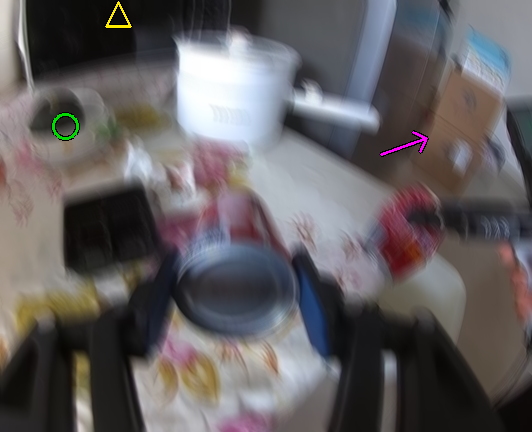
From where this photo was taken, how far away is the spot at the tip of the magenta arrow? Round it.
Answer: about 115 centimetres
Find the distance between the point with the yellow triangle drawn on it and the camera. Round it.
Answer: about 32 centimetres
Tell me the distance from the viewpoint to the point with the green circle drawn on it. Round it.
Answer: about 30 centimetres
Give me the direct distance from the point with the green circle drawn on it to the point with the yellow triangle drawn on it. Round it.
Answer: about 24 centimetres
